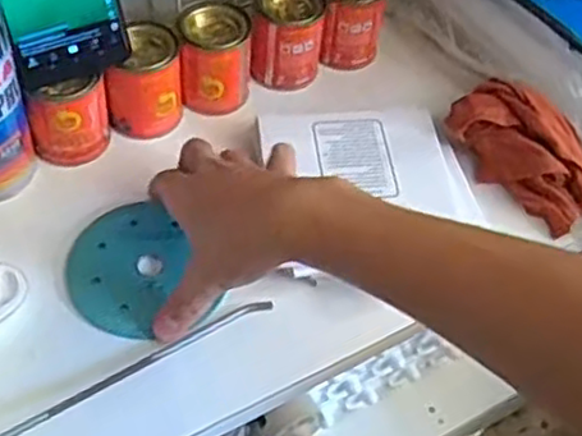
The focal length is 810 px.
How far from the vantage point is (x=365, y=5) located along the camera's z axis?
0.628 meters

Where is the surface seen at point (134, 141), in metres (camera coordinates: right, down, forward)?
(-0.113, -0.056, 0.588)

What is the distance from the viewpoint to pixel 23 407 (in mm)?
456

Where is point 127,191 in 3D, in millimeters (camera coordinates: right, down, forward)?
(-112, -19, 558)

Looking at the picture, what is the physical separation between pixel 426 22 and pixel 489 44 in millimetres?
59

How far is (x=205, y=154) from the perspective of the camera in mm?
508

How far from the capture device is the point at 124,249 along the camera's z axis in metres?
0.531

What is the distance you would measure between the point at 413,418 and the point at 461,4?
385mm

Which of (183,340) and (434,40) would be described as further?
(434,40)

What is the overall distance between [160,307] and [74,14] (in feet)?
0.640

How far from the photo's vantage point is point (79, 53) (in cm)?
52.8

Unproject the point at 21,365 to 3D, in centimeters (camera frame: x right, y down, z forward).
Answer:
(-15.6, 8.5, 47.5)

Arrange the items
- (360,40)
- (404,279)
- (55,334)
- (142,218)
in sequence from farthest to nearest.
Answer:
1. (360,40)
2. (142,218)
3. (55,334)
4. (404,279)

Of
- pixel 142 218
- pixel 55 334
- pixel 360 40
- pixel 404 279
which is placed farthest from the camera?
pixel 360 40

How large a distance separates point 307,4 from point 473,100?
5.75 inches

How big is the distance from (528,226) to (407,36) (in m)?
0.196

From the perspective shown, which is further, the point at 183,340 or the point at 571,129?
the point at 571,129

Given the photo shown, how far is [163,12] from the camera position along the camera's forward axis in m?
0.648

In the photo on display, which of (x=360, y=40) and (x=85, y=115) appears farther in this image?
(x=360, y=40)

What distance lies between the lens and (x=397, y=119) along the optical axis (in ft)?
1.944

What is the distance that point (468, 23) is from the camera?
657 mm

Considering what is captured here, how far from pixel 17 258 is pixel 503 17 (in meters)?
0.413

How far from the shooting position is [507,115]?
57.0 centimetres
